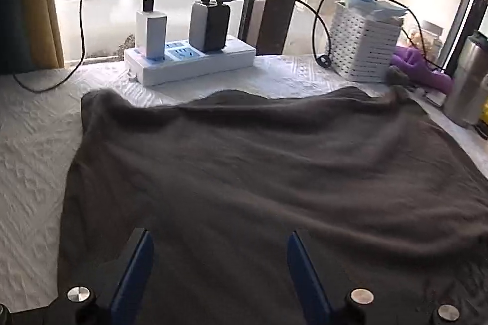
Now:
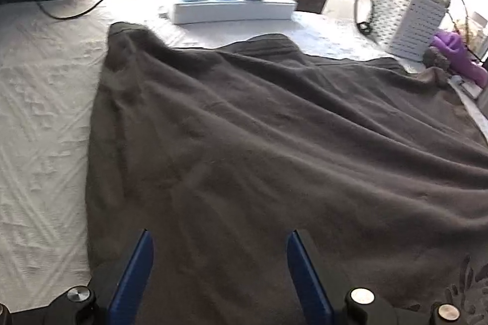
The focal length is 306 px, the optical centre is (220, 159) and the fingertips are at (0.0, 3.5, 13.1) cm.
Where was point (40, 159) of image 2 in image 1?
[40, 231]
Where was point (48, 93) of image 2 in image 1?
[38, 167]
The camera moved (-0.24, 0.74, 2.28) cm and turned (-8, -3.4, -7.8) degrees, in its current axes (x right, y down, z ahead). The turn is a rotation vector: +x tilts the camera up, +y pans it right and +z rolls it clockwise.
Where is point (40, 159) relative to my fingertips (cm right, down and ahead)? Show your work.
In image 1: (40, 231)
Lens distortion: too large to triangulate
Depth by eye ≈ 18.3 cm
Right of the camera ≈ -12.3 cm
Down from the camera ≈ 0.0 cm
From the fingertips = (right, down, depth) - fingertips = (-12.3, 0.0, 18.3) - (0.0, 3.5, 13.1) = (-12.3, -3.5, 5.2) cm
Between the fingers? no
